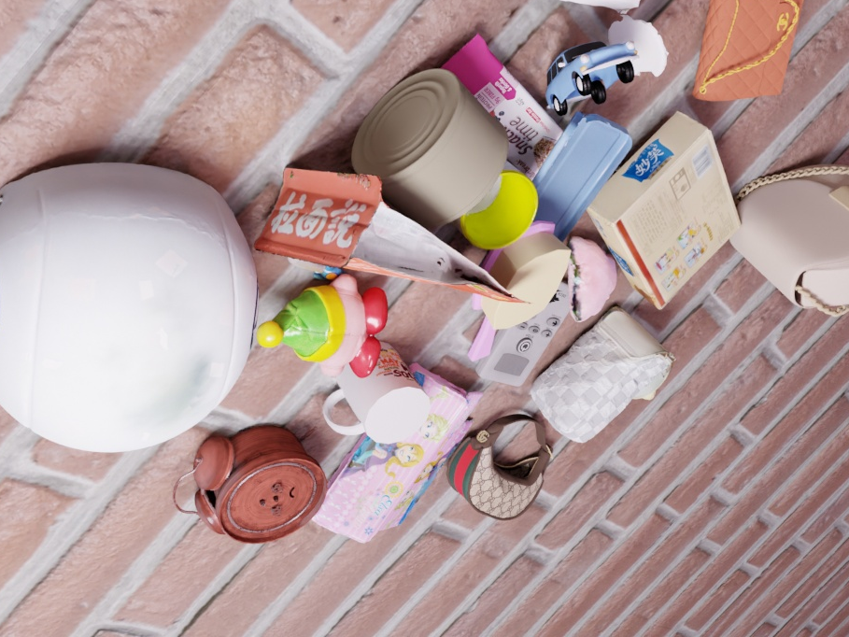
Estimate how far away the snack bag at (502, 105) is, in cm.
87.0
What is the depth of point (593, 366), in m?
1.050
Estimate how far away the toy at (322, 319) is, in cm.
85.1
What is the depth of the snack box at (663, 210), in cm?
101.6
